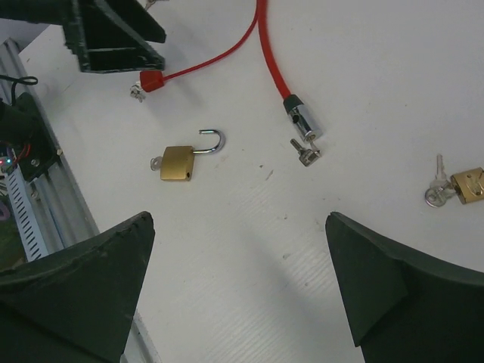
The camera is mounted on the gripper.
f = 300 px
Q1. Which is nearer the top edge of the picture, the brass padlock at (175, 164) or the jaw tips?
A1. the brass padlock at (175, 164)

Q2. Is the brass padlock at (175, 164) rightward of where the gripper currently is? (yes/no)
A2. no

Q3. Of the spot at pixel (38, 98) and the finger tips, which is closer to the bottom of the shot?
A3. the finger tips

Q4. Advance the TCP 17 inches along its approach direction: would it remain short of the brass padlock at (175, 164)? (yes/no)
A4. no

